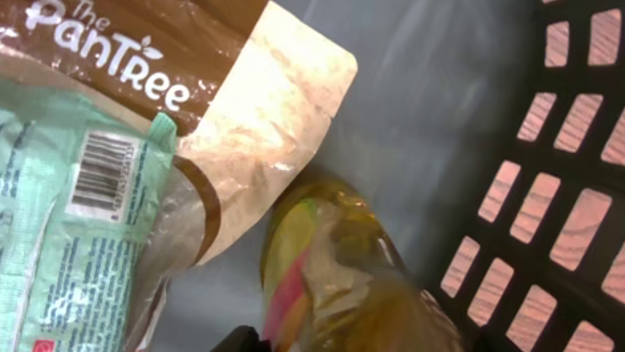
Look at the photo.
- quick check: the spot at (366,128) or the spot at (15,218) closer to cam?
A. the spot at (366,128) B. the spot at (15,218)
- B
